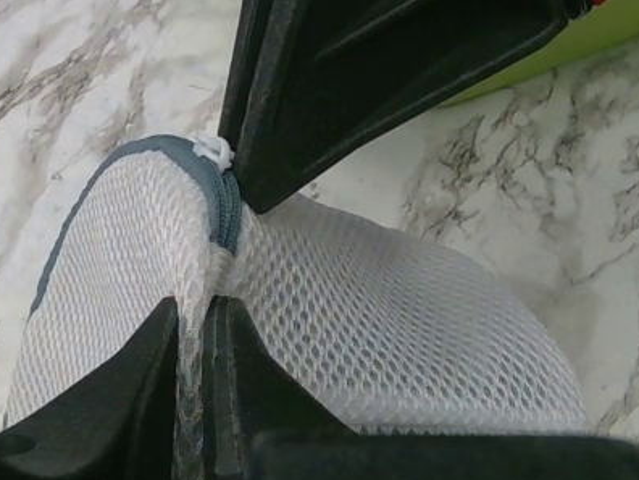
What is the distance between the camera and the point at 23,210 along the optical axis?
426 millimetres

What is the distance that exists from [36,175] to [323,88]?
13.33 inches

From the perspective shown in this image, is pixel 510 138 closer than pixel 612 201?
No

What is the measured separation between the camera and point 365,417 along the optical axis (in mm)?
158

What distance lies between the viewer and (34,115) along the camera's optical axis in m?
0.46

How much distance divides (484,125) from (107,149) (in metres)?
0.23

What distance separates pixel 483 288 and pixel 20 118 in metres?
0.37

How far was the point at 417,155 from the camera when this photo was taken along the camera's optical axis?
0.41m

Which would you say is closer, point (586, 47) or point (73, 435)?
point (73, 435)

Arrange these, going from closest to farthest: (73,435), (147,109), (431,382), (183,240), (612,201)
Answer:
1. (73,435)
2. (183,240)
3. (431,382)
4. (612,201)
5. (147,109)

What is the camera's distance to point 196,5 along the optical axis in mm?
488

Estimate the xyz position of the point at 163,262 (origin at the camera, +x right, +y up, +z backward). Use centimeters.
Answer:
(-3.6, -0.5, -15.8)

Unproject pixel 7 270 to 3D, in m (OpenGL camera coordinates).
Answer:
(-0.191, -0.019, -0.407)

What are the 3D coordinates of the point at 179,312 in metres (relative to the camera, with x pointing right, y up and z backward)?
(-0.027, -0.014, -0.131)

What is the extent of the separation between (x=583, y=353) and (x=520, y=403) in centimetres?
17.9

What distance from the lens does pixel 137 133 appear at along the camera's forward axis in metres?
0.44

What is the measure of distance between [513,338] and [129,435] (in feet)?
0.48

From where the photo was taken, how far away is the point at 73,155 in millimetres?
441

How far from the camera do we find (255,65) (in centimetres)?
15.9

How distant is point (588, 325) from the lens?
354 mm

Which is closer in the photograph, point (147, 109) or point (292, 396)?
point (292, 396)

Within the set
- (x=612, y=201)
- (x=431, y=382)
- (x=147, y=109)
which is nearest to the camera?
(x=431, y=382)
